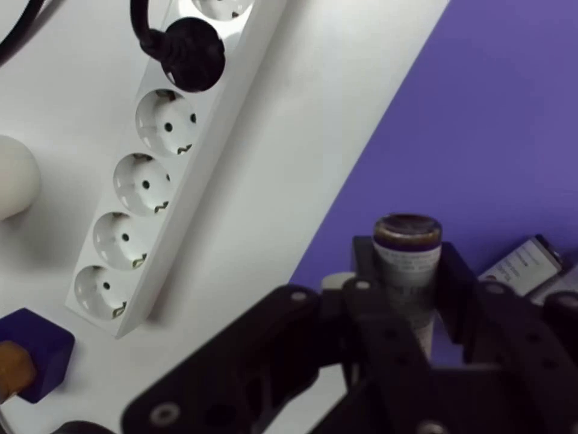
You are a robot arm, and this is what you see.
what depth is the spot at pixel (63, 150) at Approximately 33.8 cm
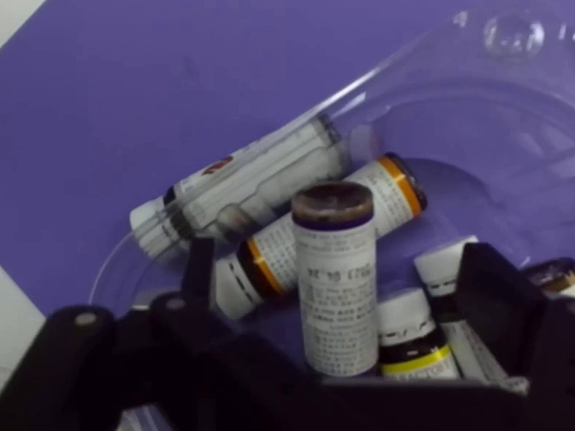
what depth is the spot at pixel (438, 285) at Approximately 18.2 cm
